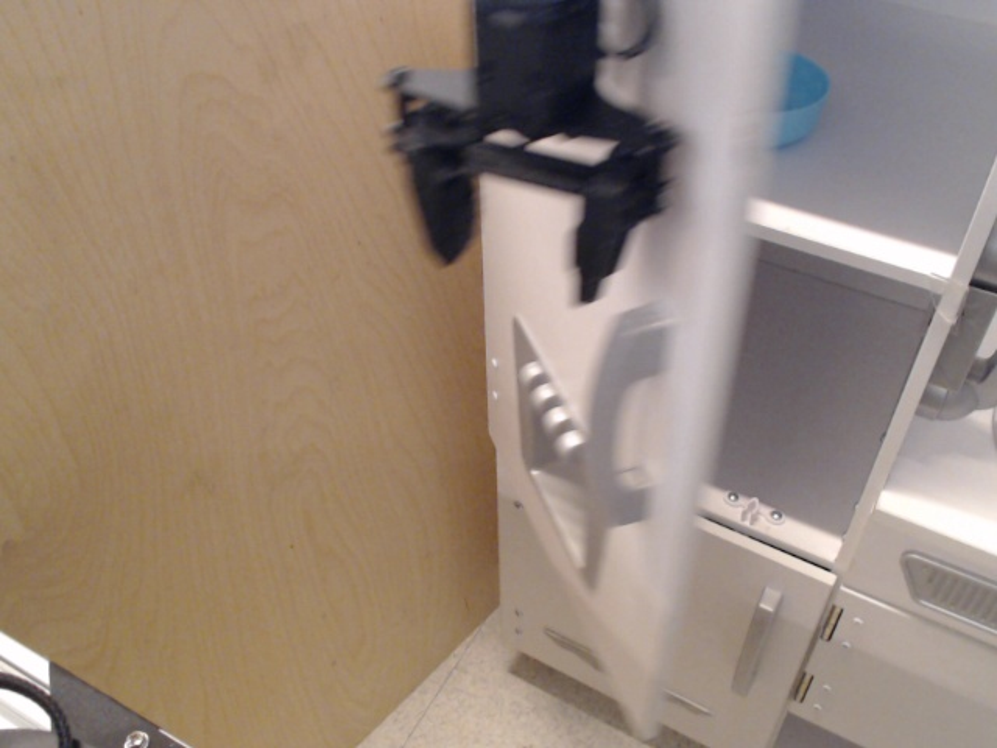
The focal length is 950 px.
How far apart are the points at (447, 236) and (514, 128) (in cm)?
6.3
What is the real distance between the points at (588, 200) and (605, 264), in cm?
2.6
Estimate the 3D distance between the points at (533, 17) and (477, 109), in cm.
3.9
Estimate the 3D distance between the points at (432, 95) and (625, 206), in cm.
7.6
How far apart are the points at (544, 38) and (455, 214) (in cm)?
8.9
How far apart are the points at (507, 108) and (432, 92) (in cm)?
3.2
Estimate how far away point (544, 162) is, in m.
0.324
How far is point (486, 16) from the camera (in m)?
0.290
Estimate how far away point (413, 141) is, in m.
0.330
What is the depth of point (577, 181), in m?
0.321
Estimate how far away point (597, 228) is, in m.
0.318
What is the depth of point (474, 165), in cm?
33.6
